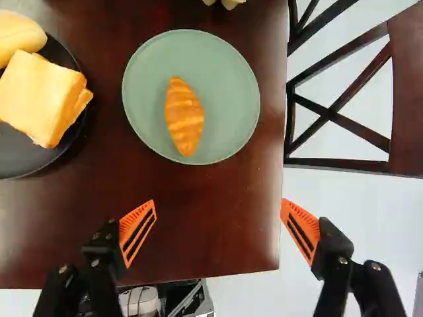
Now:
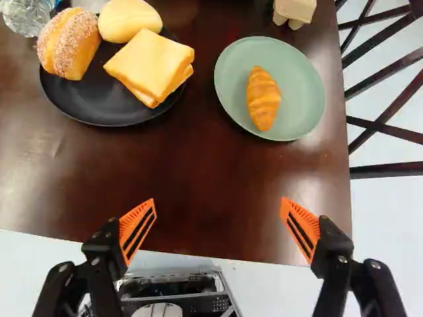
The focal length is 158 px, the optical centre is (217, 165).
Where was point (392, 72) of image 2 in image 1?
[350, 53]
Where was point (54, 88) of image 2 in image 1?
out of view
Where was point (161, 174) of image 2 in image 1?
[79, 218]
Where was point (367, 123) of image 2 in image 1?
[321, 109]
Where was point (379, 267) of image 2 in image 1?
on the gripper
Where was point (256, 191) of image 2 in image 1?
[185, 217]
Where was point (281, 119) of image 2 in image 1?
[210, 137]
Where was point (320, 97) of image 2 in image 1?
[254, 104]
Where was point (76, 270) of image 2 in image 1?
on the gripper
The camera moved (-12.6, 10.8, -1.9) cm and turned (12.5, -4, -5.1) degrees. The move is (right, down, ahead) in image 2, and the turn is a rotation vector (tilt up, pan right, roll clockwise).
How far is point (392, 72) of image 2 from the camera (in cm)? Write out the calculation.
In image 1: (350, 53)
Lens distortion: too large to triangulate
Depth ≈ 48.2 cm
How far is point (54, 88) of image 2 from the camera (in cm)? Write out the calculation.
In image 1: out of view, so can't triangulate
Depth ≈ 26.2 cm
